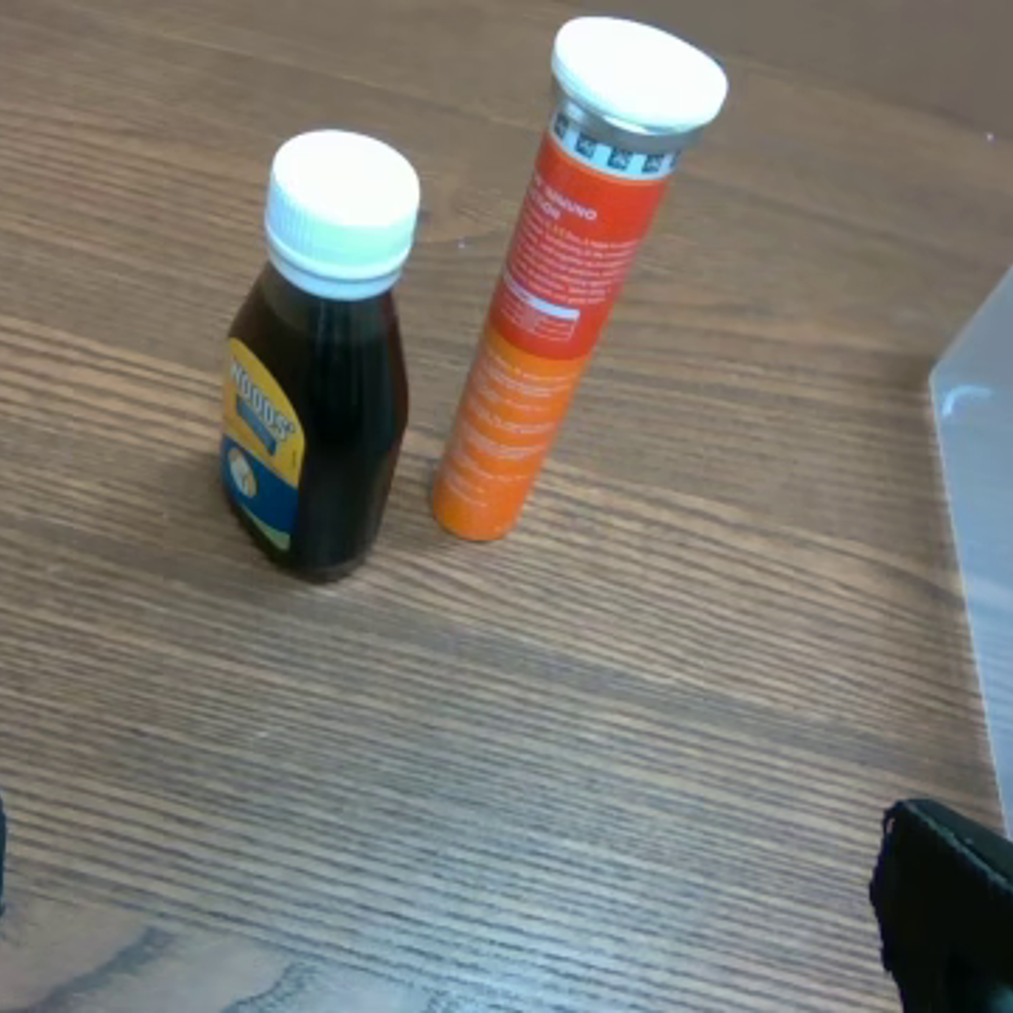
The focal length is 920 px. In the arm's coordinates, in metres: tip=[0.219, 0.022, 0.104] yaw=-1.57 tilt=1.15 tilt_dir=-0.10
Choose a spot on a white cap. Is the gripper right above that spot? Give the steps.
White cap: at (341, 206)
Spot straight below the gripper: below the picture
Gap right in the picture ≈ -0.017 m
Gap up in the picture ≈ 0.119 m
Picture right, in the arm's axes = (cos(yaw), sin(yaw)) = (cos(-1.57), sin(-1.57)) = (0.001, -1.000)
Picture up, in the arm's axes = (-sin(yaw), cos(yaw)) = (1.000, 0.001)
Move = gap right × picture right + gap up × picture up = -0.017 × (0.001, -1.000) + 0.119 × (1.000, 0.001) = (0.119, 0.017) m
Target = tip + move = (0.219, 0.022) + (0.119, 0.017) = (0.338, 0.039) m
Distance to move = √(0.119² + 0.017²) = 0.120 m
Lined up (within 0.02 m)? 0.120 ≥ 0.02, so no
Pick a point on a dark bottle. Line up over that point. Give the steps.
Dark bottle: at (316, 381)
Spot straight below the gripper: below the picture
Gap right in the picture ≈ -0.017 m
Gap up in the picture ≈ 0.114 m
Picture right, in the arm's axes = (cos(yaw), sin(yaw)) = (cos(-1.57), sin(-1.57)) = (0.001, -1.000)
Picture up, in the arm's axes = (-sin(yaw), cos(yaw)) = (1.000, 0.001)
Move = gap right × picture right + gap up × picture up = -0.017 × (0.001, -1.000) + 0.114 × (1.000, 0.001) = (0.114, 0.017) m
Target = tip + move = (0.219, 0.022) + (0.114, 0.017) = (0.333, 0.039) m
Distance to move = √(0.114² + 0.017²) = 0.115 m
Lined up before moving (within 0.02 m)? 0.115 ≥ 0.02, so no
